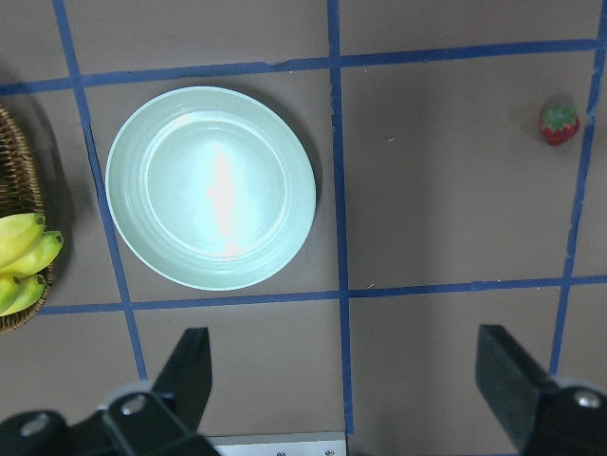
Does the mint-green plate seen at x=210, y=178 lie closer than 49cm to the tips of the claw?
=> yes
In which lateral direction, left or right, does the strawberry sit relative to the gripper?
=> Right, I think.
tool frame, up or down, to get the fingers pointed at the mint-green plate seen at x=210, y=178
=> It's up in the gripper's frame.
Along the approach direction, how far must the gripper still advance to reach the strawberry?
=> Still 25.8cm.
